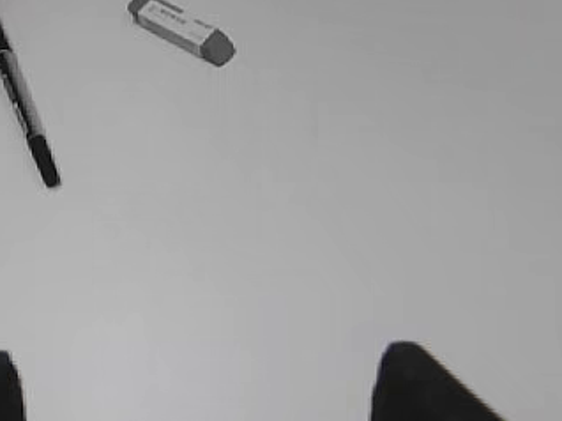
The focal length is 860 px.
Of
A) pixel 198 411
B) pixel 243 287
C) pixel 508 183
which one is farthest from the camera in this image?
pixel 508 183

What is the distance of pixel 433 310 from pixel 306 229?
68 mm

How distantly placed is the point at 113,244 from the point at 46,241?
0.106 feet

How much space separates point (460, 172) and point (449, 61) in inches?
2.81

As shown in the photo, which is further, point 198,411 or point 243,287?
point 243,287

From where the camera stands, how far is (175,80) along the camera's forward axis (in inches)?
17.92

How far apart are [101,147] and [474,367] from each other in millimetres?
206

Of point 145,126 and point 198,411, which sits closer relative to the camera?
point 198,411

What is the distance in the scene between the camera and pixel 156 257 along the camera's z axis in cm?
39.5

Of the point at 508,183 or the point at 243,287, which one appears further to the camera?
the point at 508,183

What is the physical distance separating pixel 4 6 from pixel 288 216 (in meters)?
0.215

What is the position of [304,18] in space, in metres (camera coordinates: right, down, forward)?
(0.013, -0.105, 0.480)

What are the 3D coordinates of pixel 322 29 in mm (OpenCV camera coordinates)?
(22, -98, 475)

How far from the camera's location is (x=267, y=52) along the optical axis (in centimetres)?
46.6

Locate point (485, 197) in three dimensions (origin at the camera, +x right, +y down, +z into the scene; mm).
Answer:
(94, -6, 414)

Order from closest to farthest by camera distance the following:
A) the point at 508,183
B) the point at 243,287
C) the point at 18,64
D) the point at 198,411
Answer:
the point at 198,411 < the point at 243,287 < the point at 508,183 < the point at 18,64

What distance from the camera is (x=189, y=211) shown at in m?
0.409

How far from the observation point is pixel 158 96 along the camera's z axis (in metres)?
0.449

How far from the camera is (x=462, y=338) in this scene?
373 millimetres

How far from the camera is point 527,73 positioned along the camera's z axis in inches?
17.96

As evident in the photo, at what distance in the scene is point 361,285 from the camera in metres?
0.387

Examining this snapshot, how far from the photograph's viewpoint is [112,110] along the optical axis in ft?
1.456

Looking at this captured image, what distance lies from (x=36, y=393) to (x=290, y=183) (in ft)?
0.502
